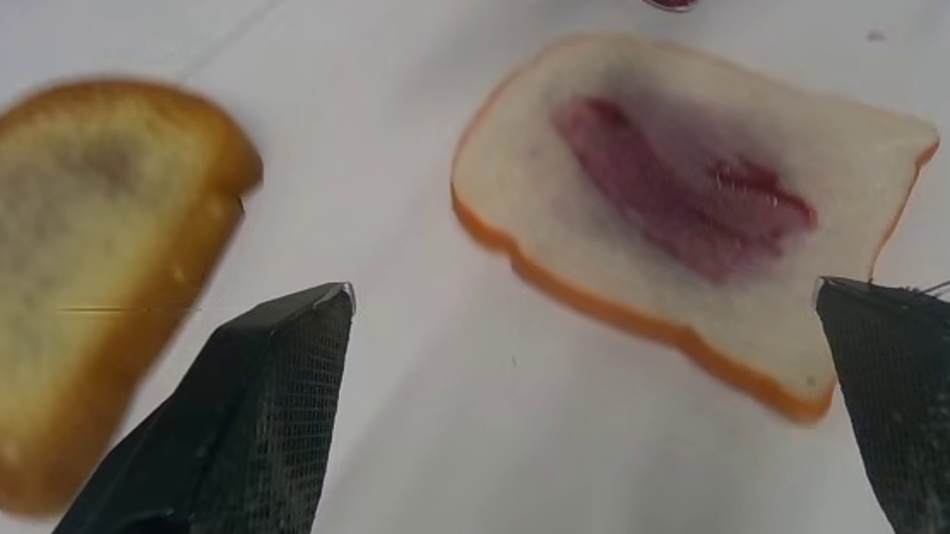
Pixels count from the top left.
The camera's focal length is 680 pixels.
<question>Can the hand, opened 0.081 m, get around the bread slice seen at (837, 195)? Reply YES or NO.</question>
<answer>NO</answer>
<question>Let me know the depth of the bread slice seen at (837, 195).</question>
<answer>approximately 0.205 m</answer>
